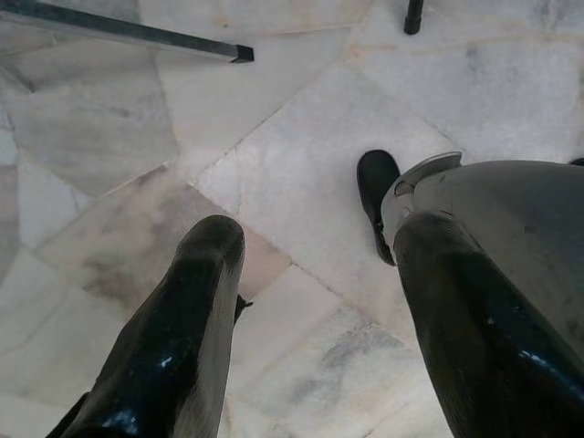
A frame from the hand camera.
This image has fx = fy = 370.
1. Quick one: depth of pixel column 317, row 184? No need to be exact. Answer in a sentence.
It's 61 centimetres away.
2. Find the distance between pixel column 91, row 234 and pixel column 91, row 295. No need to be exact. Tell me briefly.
Best guess: 12 centimetres.
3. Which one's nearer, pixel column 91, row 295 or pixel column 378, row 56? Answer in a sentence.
Pixel column 378, row 56 is closer.
